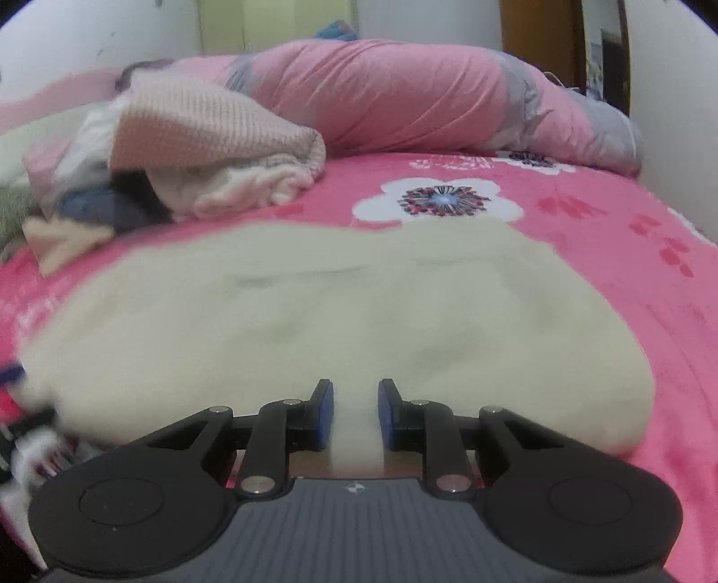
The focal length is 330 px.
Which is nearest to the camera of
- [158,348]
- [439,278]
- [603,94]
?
[158,348]

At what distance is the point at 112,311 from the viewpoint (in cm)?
20.5

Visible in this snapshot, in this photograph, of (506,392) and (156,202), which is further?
(156,202)

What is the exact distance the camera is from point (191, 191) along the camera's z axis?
0.492 m

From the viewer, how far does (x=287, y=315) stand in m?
0.185

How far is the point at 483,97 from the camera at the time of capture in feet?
1.916

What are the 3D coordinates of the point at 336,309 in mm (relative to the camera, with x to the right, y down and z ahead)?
(-12, 0, 189)

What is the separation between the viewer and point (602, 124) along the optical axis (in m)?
0.629

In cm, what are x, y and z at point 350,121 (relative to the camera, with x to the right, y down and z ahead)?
(-1.4, -39.7, 63.2)

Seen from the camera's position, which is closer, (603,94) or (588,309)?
(588,309)

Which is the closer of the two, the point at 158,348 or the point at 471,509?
the point at 471,509

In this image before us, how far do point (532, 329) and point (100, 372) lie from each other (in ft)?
0.823

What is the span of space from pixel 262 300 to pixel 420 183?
1.393ft

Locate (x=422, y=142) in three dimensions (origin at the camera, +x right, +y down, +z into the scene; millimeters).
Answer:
(145, -368, 668)

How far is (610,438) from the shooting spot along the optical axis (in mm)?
118

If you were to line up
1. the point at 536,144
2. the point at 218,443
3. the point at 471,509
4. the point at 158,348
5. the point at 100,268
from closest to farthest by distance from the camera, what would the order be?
the point at 471,509 → the point at 218,443 → the point at 158,348 → the point at 100,268 → the point at 536,144

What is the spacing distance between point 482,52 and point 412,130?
0.290m

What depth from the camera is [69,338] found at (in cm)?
18.1

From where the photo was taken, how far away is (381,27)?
70.36 inches

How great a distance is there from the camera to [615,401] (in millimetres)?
128

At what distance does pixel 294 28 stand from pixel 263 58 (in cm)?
159.5

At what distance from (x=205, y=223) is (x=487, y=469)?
52.1cm

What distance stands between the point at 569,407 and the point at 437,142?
0.689m
